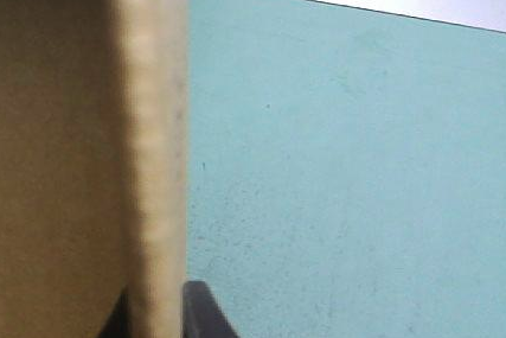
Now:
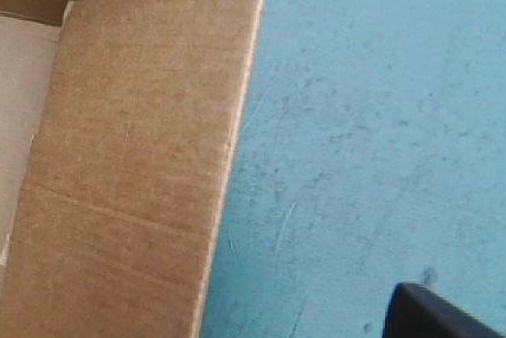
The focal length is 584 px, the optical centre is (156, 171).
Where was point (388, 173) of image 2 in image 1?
[191, 266]
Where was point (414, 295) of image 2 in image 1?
on the gripper
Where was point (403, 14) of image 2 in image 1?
[200, 179]
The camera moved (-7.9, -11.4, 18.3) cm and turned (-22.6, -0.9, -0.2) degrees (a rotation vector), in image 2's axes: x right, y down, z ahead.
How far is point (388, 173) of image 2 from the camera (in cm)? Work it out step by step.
Same point in image 1: (191, 266)
Lens distortion: small
Corrected for the turn = (191, 266) rotated by (22.6, 0.9, 0.2) degrees = (201, 32)
Shift in x = 201 − 388 = -187 px
Pixels from centre = 201 − 156 = 45 px
Depth = (focal length × move right − pixels from centre × move ahead) ÷ shift = (584 × (-7.9) − 45 × 18.3) ÷ (-187) = (-4613.6 − 823.5) ÷ (-187) = -5437.1 ÷ (-187) = 29.1 cm
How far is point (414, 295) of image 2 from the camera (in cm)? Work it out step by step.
Same point in image 1: it moves with the camera, so can't triangulate
Depth ≈ 11.1 cm
